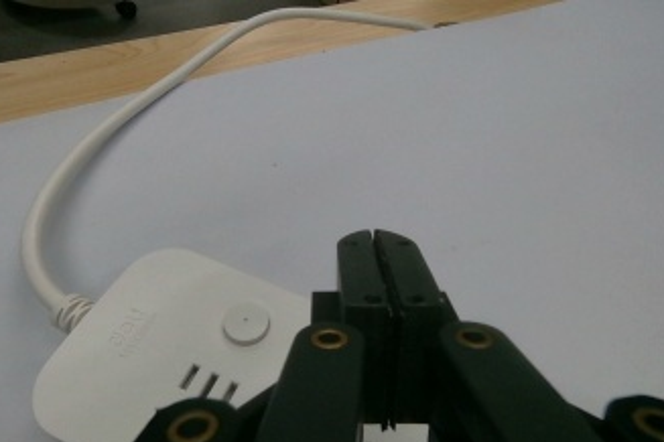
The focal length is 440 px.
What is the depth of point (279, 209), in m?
0.208
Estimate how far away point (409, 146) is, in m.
0.245
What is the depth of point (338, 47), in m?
0.307
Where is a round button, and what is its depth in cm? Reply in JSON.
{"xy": [246, 317], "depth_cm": 13.8}
